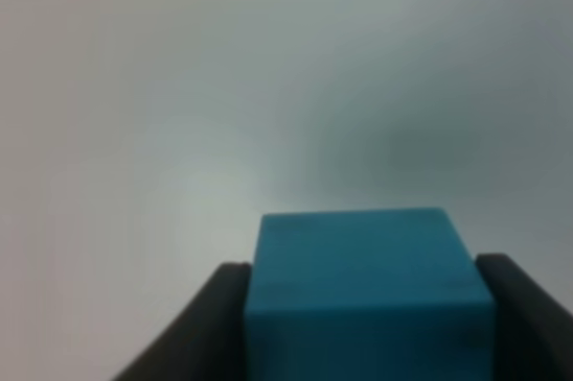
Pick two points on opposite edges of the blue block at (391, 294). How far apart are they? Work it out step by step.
True span ~ 4.0 cm
Endpoints: (249, 294), (489, 294)
Span in pixels = 489 - 249 = 240 px
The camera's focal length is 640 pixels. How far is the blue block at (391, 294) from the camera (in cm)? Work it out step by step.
Distance from the camera = focal length * true span / span in pixels = 640 * 4.0 / 240 = 10.7 cm
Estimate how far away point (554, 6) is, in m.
0.23
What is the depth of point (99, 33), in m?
0.23
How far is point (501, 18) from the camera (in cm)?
22.8
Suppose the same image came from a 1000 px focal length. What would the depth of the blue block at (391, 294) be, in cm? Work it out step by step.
Distance from the camera = focal length * true span / span in pixels = 1000 * 4.0 / 240 = 16.7 cm
